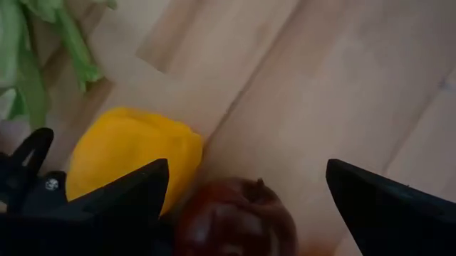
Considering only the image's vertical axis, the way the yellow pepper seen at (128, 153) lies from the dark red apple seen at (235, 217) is up.
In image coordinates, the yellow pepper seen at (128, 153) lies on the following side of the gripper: left.
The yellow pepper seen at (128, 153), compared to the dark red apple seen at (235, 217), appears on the left side in the image.
